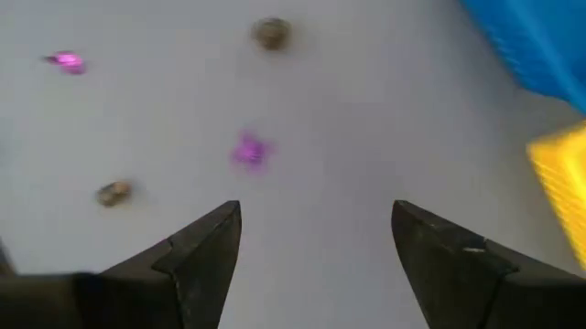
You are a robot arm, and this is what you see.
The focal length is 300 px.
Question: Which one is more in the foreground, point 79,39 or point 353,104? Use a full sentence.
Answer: Comparing point 79,39 and point 353,104, the smaller distance from the camera belongs to point 353,104.

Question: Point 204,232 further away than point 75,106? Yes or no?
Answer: no

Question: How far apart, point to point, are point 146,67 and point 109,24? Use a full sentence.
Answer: Measured point to point, point 146,67 and point 109,24 are 4.4 centimeters apart.

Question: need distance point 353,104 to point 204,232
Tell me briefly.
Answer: The straight-line distance between point 353,104 and point 204,232 is 14.8 centimeters.

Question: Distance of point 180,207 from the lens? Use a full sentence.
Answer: The distance from the camera to point 180,207 comes out to 23.6 centimeters.

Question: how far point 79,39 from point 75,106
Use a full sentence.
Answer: The real-world distance between point 79,39 and point 75,106 is approximately 5.3 centimeters.

